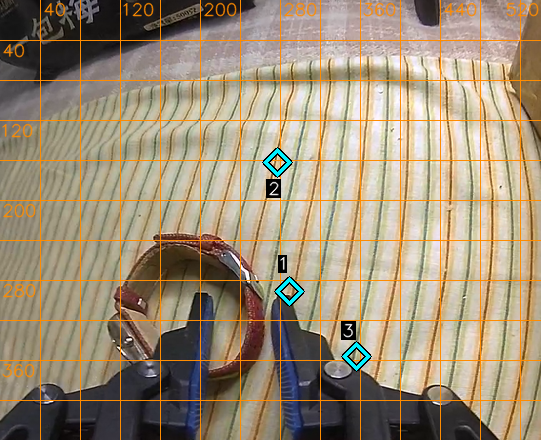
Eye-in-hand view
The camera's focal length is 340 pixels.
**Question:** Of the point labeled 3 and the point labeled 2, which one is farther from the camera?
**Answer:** Of the point labeled 2 and the point labeled 3, the one farther from the camera is the point labeled 2.

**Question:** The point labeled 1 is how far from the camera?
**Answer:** From where the picture was taken, the point labeled 1 is about 12.8 cm away.

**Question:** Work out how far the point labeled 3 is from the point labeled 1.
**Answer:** The point labeled 1 lies at a distance from the point labeled 3 of about 3.5 cm.

